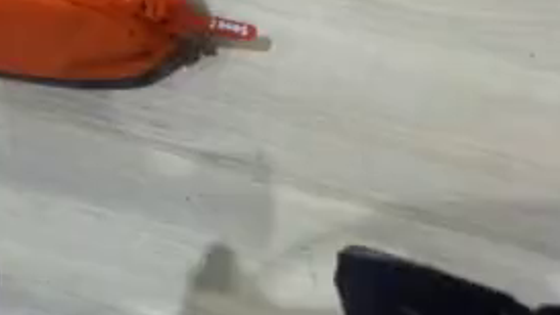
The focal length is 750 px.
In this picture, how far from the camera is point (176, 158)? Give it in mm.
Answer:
422
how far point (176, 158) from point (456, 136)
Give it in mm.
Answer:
150
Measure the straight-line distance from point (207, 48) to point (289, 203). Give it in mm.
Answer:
99
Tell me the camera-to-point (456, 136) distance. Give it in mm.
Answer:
415
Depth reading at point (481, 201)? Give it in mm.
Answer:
411
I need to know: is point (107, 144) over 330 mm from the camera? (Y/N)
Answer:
Y
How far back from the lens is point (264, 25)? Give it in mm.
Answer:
426
